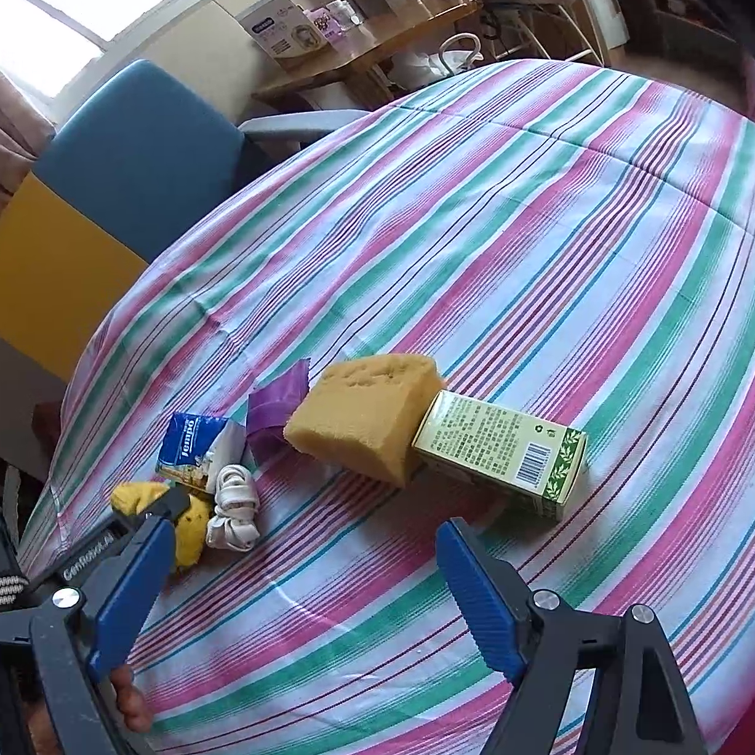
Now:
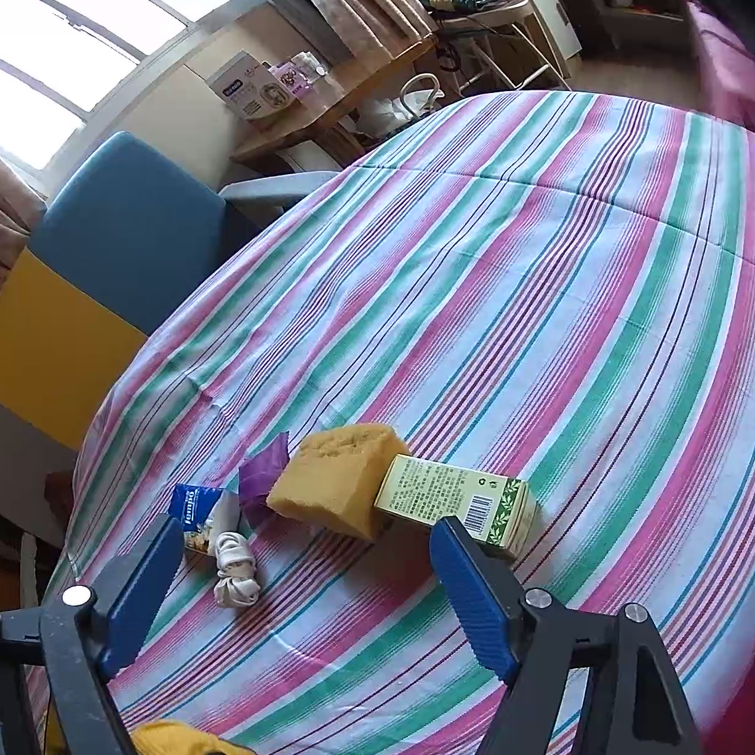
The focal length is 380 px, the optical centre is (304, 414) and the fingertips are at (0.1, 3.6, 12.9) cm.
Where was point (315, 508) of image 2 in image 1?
[344, 442]
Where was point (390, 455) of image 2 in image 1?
[432, 389]
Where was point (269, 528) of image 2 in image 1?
[277, 464]
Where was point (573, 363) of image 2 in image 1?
[624, 324]
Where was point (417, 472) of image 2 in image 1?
[464, 411]
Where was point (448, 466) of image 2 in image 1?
[501, 408]
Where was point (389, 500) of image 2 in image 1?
[430, 440]
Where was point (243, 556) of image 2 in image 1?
[247, 497]
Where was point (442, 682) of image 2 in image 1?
[468, 653]
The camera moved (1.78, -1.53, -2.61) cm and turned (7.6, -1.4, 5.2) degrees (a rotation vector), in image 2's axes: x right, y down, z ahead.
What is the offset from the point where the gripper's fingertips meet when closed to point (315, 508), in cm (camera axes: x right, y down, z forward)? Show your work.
In image 1: (344, 442)
Lens distortion: small
With the camera's turn undone = (344, 442) rotated by (-7.6, 1.4, -5.2) degrees = (359, 489)
Parallax in x = 359 - 315 = 44 px
Pixels from centre = 359 - 304 = 55 px
Depth = (focal length * move right - pixels from centre * move ahead) / parallax = (380 * 1.78 - 55 * (-2.61)) / 44 = (676.4 - (-143.55)) / 44 = 819.95 / 44 = 18.6 cm
Right of the camera = (x - centre x) * depth / focal length = (315 - 304) * 18.6 / 380 = 0.5 cm
Down from the camera = (y - centre y) * depth / focal length = (508 - 414) * 18.6 / 380 = 4.6 cm
From the fingertips = (right, down, depth) - fingertips = (0.5, 4.6, 18.6) - (0.1, 3.6, 12.9) = (0.4, 1.0, 5.7) cm
Would closing now pinch that exact spot? no
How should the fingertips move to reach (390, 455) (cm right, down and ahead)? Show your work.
In image 1: (432, 389)
Lens distortion: small
With the camera's turn undone = (432, 389) rotated by (-7.6, 1.4, -5.2) degrees = (442, 427)
Parallax in x = 442 - 390 = 52 px
Pixels from centre = 442 - 304 = 138 px
Depth = (focal length * move right - pixels from centre * move ahead) / parallax = (380 * 1.78 - 138 * (-2.61)) / 52 = (676.4 - (-360.18)) / 52 = 1036.58 / 52 = 19.9 cm
Right of the camera = (x - centre x) * depth / focal length = (390 - 304) * 19.9 / 380 = 4.5 cm
Down from the camera = (y - centre y) * depth / focal length = (455 - 414) * 19.9 / 380 = 2.1 cm
From the fingertips = (right, down, depth) - fingertips = (4.5, 2.1, 19.9) - (0.1, 3.6, 12.9) = (4.4, -1.5, 7.0) cm
Would closing now pinch that exact spot? no
